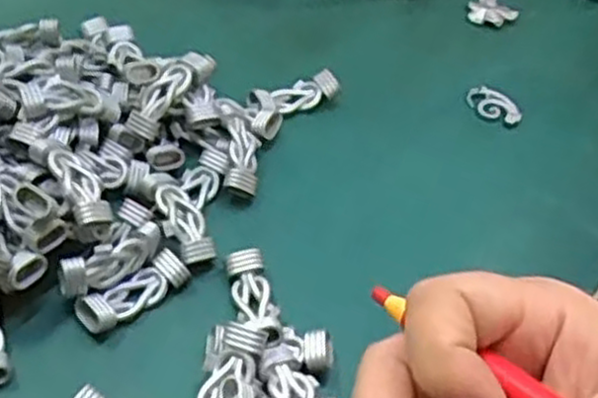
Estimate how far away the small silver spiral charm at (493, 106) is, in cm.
37.9
